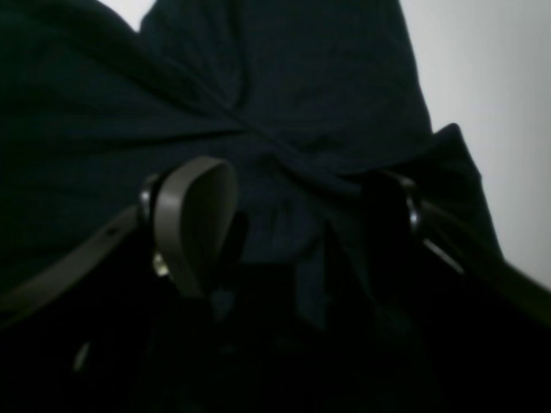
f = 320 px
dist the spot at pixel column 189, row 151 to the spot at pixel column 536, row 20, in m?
0.305 m
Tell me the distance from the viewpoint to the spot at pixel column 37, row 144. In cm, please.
Roughly 16.8 cm.
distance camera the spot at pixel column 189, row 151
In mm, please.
It's about 184 mm away.
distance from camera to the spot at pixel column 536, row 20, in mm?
Roughly 254 mm from the viewpoint.
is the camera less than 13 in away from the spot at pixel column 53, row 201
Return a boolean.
True
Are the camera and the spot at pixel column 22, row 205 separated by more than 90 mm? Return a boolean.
True
